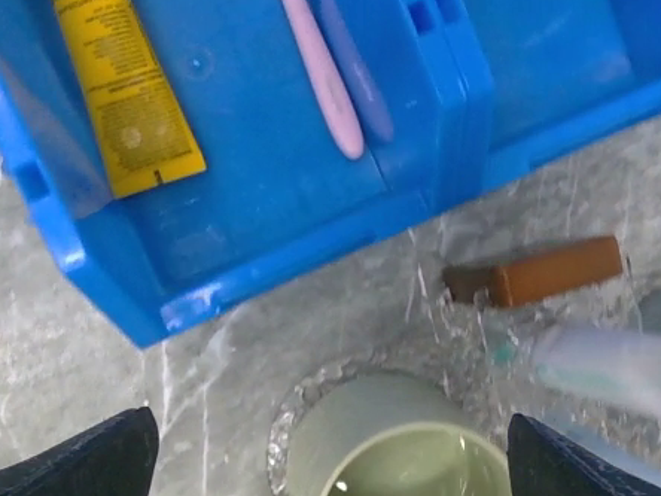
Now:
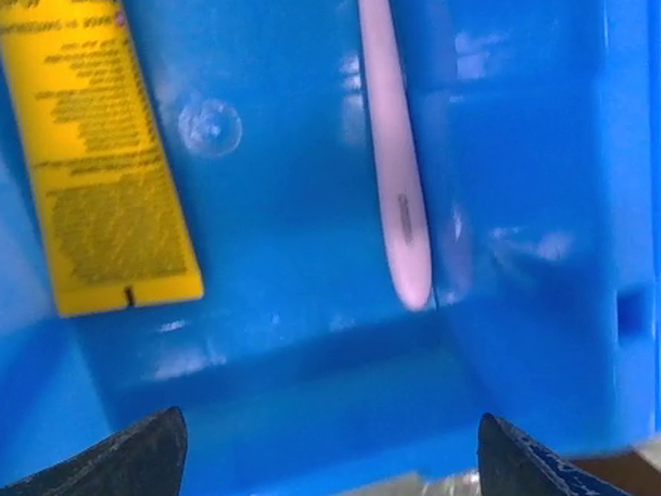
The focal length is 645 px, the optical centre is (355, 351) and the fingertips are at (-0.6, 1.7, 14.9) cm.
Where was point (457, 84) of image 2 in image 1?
out of view
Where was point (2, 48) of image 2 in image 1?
[61, 23]
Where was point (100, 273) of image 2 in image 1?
[137, 162]
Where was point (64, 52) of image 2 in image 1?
[95, 14]
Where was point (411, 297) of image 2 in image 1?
[350, 150]
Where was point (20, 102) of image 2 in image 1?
[74, 52]
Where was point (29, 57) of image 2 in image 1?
[76, 22]
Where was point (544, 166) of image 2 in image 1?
out of view
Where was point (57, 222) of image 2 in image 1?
[105, 128]
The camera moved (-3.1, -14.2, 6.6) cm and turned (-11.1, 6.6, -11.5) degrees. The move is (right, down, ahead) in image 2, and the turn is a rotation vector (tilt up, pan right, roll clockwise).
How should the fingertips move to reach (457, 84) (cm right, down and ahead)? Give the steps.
Match in image 1: out of view, so can't triangulate
Depth by eye ≈ 17.5 cm
Right of the camera = (x − centre x) × depth ÷ focal length = (457 − 355) × 17.5 ÷ 645 = 2.8 cm
Down from the camera = (y − centre y) × depth ÷ focal length = (84 − 351) × 17.5 ÷ 645 = -7.2 cm
From the fingertips = (right, down, depth) − fingertips = (2.8, -7.2, 17.5) − (-0.6, 1.7, 14.9) = (3.4, -8.9, 2.6) cm
Between the fingers? no
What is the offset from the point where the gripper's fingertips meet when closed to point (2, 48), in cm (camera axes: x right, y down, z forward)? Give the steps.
Match in image 1: (61, 23)
Lens distortion: small
Without the rotation = (61, 23) rotated by (11.1, -6.6, 11.5) degrees = (17, -257)
Shift in y = -257 − 48 = -305 px
Pixels from centre = -257 − 351 = -608 px
Depth = (focal length × move down − pixels from centre × move ahead) ÷ shift = (645 × (-14.2) − (-608) × 6.6) ÷ (-305) = (-9159 − (-4012.8)) ÷ (-305) = -5146.2 ÷ (-305) = 16.9 cm
Right of the camera ≈ -9.4 cm
Down from the camera ≈ -8.0 cm
From the fingertips = (right, down, depth) − fingertips = (-9.4, -8.0, 16.9) − (-0.6, 1.7, 14.9) = (-8.8, -9.7, 2.0) cm
Between the fingers? no
